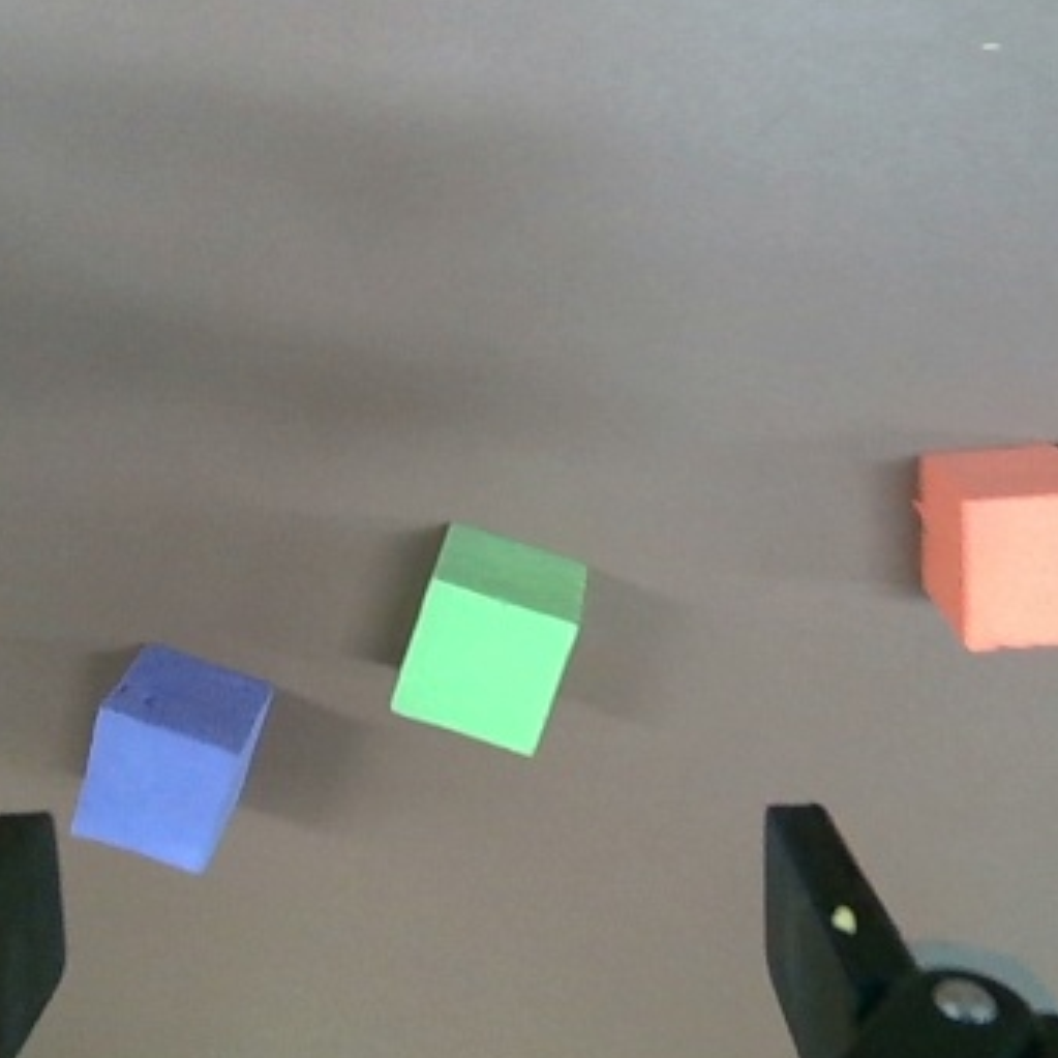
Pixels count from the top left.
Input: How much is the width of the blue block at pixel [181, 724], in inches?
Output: 2.4 inches
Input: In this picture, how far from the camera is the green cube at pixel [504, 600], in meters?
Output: 0.452 meters
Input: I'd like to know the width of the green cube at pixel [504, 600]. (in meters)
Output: 0.058 meters
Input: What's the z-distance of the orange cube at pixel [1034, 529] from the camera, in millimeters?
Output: 423 millimeters
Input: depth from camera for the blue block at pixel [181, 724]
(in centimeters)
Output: 48.3 centimeters
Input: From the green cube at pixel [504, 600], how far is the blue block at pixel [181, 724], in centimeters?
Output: 14.5 centimeters
